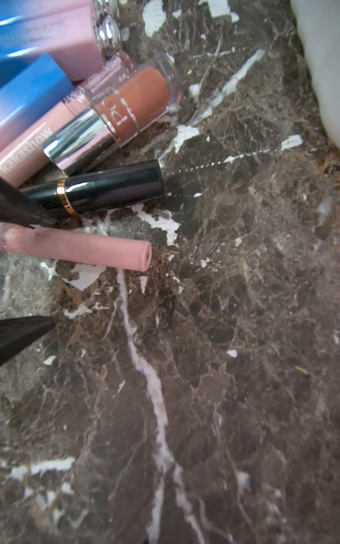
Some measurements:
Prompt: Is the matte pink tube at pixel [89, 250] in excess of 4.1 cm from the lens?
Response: Yep

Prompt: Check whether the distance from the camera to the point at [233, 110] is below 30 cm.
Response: Yep

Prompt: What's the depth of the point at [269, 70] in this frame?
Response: Maybe 11.0 cm.

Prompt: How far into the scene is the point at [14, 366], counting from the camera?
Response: 11.7 cm.

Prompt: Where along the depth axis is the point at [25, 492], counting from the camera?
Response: 11.3 cm from the camera.

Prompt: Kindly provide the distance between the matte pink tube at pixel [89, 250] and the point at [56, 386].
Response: Approximately 8.5 cm.

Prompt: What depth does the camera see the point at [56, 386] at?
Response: Estimated at 11.4 cm.

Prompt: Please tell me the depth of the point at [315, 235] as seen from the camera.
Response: Looks like 10.4 cm.

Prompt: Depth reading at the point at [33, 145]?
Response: The camera is 10.9 cm from the point at [33, 145].

